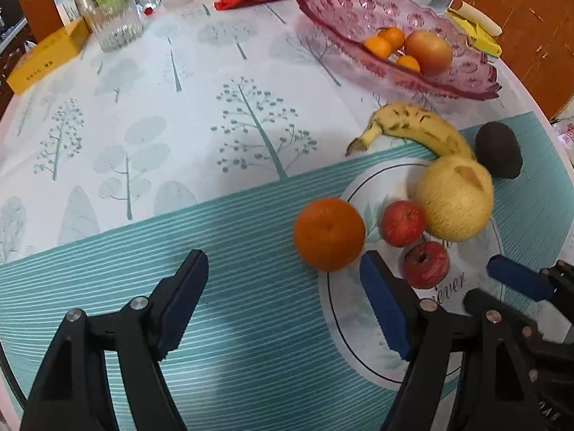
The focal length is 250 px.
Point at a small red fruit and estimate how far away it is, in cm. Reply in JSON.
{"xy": [404, 218], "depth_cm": 15.5}
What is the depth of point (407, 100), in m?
0.248
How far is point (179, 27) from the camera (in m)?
0.296
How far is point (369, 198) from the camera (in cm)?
19.0
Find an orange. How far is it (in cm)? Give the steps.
Location: (328, 229)
Edges: (309, 263), (349, 204)
Size in the image = √((349 − 309)² + (263 − 204)²) = 71 px
Real size ≈ 4.4 cm
Depth = focal length × real size / size in the image = 250 × 4.4 / 71 = 15.5 cm
